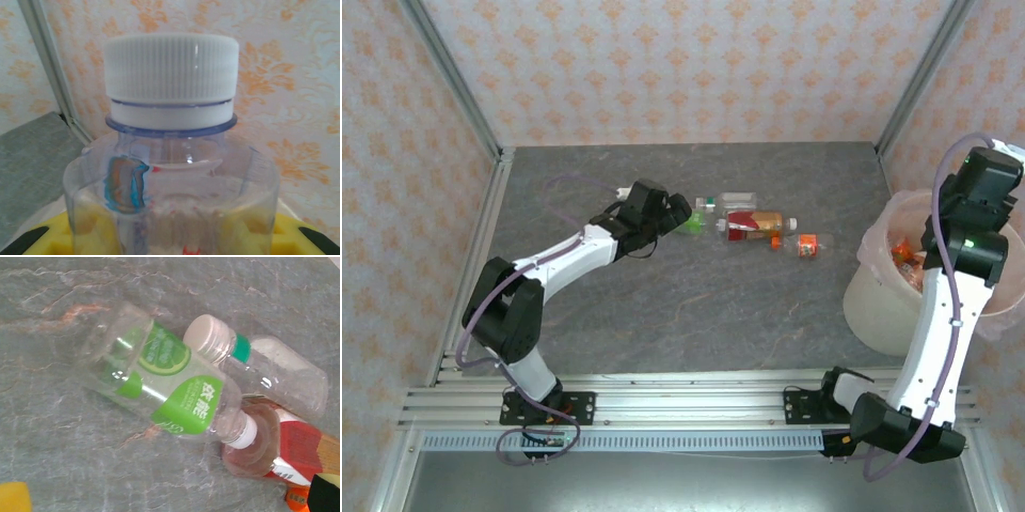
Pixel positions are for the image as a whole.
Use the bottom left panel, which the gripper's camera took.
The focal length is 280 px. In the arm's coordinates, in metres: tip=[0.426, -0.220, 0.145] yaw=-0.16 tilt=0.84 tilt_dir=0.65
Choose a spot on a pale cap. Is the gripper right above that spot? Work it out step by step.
Pale cap: pixel (205, 337)
Where the gripper would land: (58, 453)
Error right in the image ≈ 0.100 m
Error up in the image ≈ 0.088 m
Image right, in the arm's axes = (cos(yaw), sin(yaw)) = (cos(-0.16), sin(-0.16)) = (0.987, -0.159)
Image up, in the arm's axes = (-sin(yaw), cos(yaw)) = (0.159, 0.987)
Move = error right * image right + error up * image up = 0.100 * (0.987, -0.159) + 0.088 * (0.159, 0.987) = (0.113, 0.071) m
New position = tip + move = (0.426, -0.220) + (0.113, 0.071) = (0.539, -0.149) m
Distance to move = sqrt(0.113^2 + 0.071^2) = 0.133 m
Lined up (within 0.02 m)? 0.133 >= 0.02, so no
